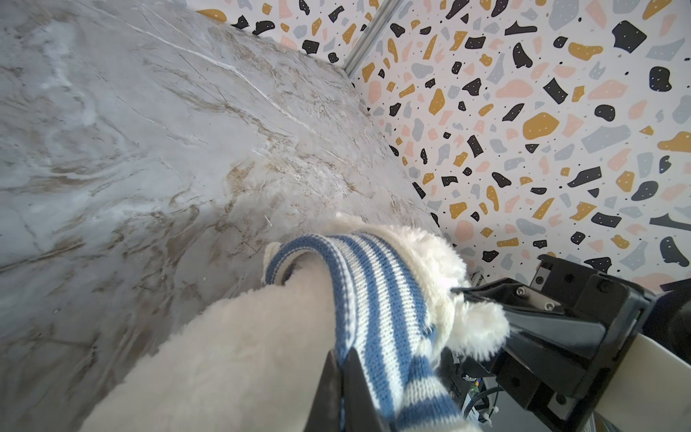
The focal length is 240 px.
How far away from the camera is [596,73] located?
1.702ft

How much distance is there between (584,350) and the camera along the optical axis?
142 millimetres

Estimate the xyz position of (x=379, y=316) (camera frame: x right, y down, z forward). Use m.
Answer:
(0.016, 0.035, 0.100)

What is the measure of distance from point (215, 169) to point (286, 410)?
0.305 m

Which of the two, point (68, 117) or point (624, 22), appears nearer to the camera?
point (68, 117)

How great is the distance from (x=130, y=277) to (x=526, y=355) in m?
0.315

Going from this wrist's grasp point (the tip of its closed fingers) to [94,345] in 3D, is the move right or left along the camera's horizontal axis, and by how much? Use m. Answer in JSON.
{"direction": "left", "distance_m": 0.193}

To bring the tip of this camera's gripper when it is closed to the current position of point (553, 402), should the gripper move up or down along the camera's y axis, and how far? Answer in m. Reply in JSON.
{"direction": "down", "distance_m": 0.059}

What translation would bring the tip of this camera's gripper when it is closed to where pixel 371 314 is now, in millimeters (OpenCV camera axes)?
(13, -18, 5)

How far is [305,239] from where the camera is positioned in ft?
0.400

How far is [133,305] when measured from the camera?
0.214m

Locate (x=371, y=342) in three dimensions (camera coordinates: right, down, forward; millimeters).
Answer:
(12, 42, 95)

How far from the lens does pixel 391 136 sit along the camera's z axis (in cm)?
78.6

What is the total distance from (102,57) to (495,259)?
88.3 centimetres

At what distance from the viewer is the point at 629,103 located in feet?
1.650

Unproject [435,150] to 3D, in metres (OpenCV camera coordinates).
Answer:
(0.281, -0.213, 0.723)

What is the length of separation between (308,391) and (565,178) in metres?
0.750

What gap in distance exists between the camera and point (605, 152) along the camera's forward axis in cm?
53.5

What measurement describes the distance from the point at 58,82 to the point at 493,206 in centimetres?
83.6

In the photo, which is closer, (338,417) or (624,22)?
(338,417)

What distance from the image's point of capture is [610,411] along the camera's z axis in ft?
0.468

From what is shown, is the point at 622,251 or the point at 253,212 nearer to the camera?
the point at 253,212

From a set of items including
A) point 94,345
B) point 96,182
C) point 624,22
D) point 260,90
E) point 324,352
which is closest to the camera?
point 324,352

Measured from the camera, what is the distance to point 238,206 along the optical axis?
0.321m

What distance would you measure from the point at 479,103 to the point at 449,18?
0.220 m

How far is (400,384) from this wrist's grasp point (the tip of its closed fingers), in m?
0.026

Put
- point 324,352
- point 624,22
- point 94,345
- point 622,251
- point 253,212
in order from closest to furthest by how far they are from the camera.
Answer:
point 324,352, point 94,345, point 253,212, point 624,22, point 622,251
